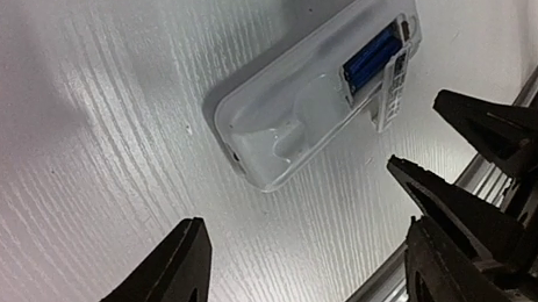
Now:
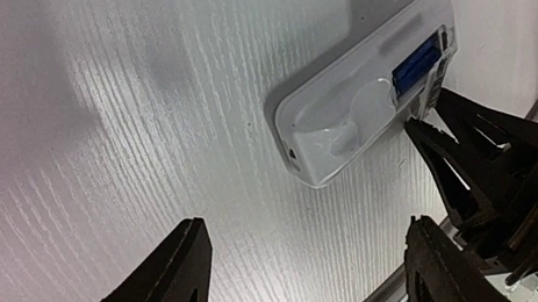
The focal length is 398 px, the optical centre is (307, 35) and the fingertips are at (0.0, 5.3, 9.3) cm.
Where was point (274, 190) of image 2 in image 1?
[224, 195]
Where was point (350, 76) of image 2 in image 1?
[294, 72]
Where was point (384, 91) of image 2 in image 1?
[333, 87]
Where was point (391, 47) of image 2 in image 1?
[341, 39]
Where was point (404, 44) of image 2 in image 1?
[357, 36]
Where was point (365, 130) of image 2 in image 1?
[315, 129]
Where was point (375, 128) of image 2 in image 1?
[328, 126]
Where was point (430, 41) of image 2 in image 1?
[388, 31]
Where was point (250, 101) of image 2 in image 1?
[186, 103]
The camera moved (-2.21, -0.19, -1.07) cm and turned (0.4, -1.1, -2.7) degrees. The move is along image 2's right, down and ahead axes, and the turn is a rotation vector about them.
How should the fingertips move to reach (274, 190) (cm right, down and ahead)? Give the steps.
Same point in image 1: (224, 195)
Lens distortion: too large to triangulate
Depth ≈ 17.7 cm
Right of the camera ≈ -1.5 cm
Down from the camera ≈ 7.3 cm
Offset = (right, down, depth) - fingertips = (-1.5, 7.3, 17.7) - (0.0, 5.3, 9.3) = (-1.5, 2.0, 8.4) cm
Between the fingers? no
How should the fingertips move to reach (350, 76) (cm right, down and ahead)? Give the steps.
Same point in image 1: (294, 72)
Lens distortion: small
With the camera's turn undone = (294, 72) rotated by (-0.4, 1.1, 2.7) degrees = (300, 74)
Parallax in x = 300 - 350 = -50 px
Pixels from centre = 300 - 307 = -7 px
Depth = (focal length · move right - pixels from centre · move ahead) / parallax = (398 · (-2.21) - (-7) · (-1.07)) / (-50) = (-879.58 - 7.49) / (-50) = -887.07 / (-50) = 17.7 cm
Right of the camera = (x - centre x) · depth / focal length = (350 - 307) · 17.7 / 398 = 1.9 cm
Down from the camera = (y - centre y) · depth / focal length = (76 - 35) · 17.7 / 398 = 1.8 cm
Offset = (right, down, depth) - fingertips = (1.9, 1.8, 17.7) - (0.0, 5.3, 9.3) = (1.9, -3.5, 8.4) cm
Between the fingers? no
